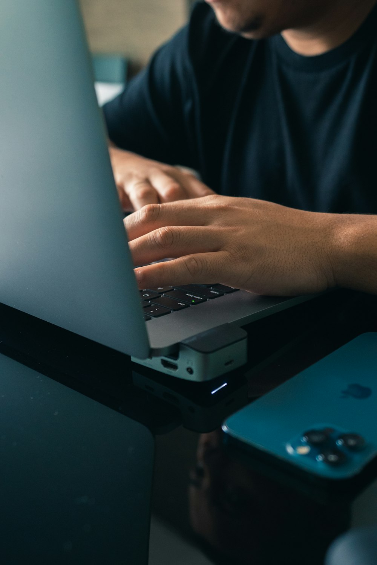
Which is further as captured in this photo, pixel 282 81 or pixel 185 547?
pixel 282 81

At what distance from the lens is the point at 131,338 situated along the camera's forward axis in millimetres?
397

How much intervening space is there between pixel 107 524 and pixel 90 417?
12 centimetres

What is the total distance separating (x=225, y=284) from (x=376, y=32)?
0.78m

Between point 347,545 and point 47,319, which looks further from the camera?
point 47,319

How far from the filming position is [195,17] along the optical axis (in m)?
1.30

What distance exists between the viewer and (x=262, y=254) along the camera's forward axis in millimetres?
567

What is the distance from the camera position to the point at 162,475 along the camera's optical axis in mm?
328

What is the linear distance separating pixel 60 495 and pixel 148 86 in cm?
124

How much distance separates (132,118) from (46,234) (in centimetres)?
104

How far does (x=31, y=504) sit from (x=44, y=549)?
4cm

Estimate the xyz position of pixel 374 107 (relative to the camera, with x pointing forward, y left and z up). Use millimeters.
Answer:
(1033, -386, 364)

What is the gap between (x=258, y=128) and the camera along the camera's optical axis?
1.21 metres

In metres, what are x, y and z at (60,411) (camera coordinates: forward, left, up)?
(0.41, 0.11, -0.11)

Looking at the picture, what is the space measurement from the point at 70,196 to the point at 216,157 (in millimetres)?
1001

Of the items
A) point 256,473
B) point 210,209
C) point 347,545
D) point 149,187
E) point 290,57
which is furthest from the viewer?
point 290,57

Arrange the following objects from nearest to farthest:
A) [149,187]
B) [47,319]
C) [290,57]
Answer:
[47,319] < [149,187] < [290,57]

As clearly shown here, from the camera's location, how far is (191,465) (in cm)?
33

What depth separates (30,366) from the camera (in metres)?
0.48

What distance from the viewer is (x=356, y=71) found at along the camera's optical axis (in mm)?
1045

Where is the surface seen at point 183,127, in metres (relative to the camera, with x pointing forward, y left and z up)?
(1.39, 0.01, 0.43)

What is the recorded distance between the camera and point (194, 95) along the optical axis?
1.26 m

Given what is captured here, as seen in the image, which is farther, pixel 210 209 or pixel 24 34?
pixel 210 209
